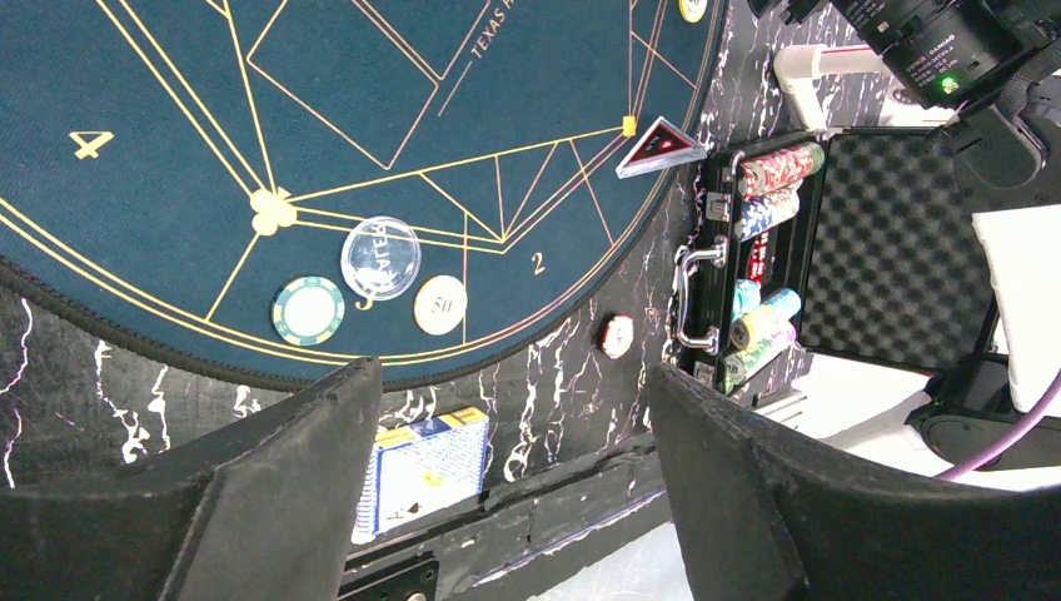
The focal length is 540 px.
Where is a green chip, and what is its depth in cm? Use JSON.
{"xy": [308, 309], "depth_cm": 29.9}
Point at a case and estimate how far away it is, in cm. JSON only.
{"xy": [876, 238], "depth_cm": 65.8}
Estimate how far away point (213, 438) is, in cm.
9.0
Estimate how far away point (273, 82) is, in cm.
25.9
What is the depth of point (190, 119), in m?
0.240
